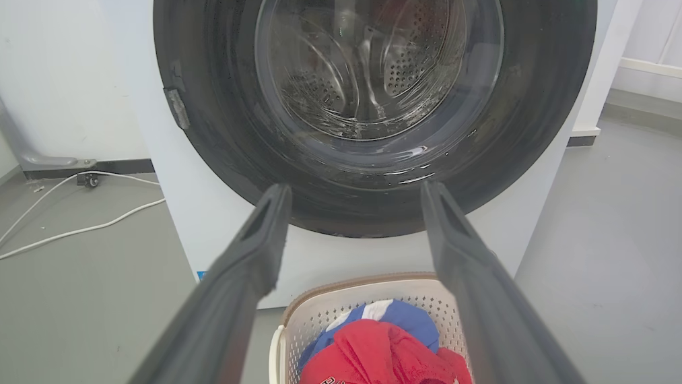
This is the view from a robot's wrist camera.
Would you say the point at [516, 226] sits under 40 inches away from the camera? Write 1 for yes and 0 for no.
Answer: 1
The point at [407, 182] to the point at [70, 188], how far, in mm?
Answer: approximately 1129 millimeters
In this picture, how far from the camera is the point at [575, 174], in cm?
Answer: approximately 103.6 centimeters
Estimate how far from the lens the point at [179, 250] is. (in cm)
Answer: approximately 83.8 centimeters
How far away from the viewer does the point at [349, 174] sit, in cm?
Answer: approximately 46.9 centimeters
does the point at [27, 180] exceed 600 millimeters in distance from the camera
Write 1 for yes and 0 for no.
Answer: 1
